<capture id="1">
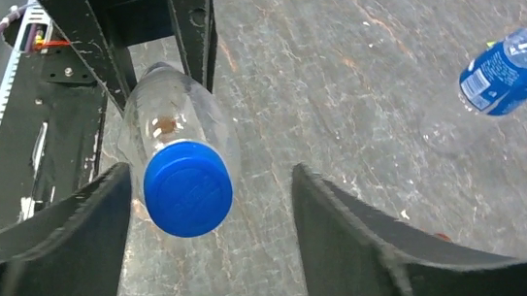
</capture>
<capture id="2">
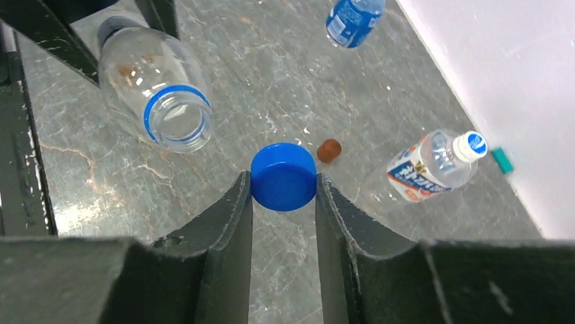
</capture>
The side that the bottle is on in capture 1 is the right.
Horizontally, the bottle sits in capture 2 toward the left.
